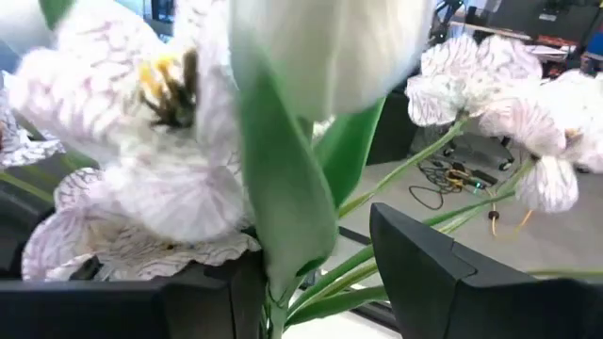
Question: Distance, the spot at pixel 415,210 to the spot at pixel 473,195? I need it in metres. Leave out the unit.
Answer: 0.593

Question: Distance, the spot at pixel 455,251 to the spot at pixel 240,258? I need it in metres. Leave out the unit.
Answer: 0.049

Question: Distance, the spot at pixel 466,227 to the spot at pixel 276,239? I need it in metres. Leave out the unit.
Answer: 2.156

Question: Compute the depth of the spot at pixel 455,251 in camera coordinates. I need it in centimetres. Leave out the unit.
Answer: 7.0

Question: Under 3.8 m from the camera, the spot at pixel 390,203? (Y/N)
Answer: Y

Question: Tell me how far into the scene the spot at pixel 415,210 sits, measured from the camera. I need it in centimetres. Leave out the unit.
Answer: 200.5

